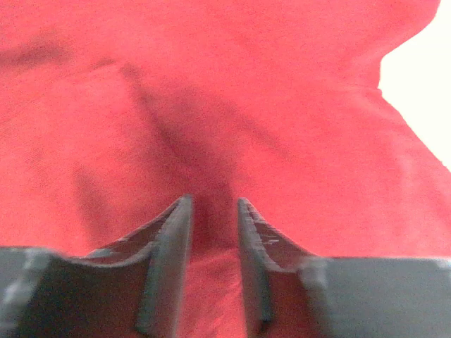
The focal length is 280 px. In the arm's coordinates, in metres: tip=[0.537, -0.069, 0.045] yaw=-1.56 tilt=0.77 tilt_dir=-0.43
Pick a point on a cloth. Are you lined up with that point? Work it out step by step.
Cloth: at (138, 103)
Spot straight below the gripper: (200, 191)
Error right in the image: about -0.034 m
Error up in the image: about 0.052 m
Image right, in the arm's axes = (cos(yaw), sin(yaw)) = (cos(-1.56), sin(-1.56)) = (0.011, -1.000)
Image up, in the arm's axes = (-sin(yaw), cos(yaw)) = (1.000, 0.011)
Move = error right * image right + error up * image up = -0.034 * (0.011, -1.000) + 0.052 * (1.000, 0.011) = (0.052, 0.035) m
Goal = tip + move = (0.537, -0.069) + (0.052, 0.035) = (0.589, -0.034) m
Length of the move = sqrt(0.052^2 + 0.035^2) = 0.063 m
Lined up (within 0.02 m)? 0.063 >= 0.02, so no
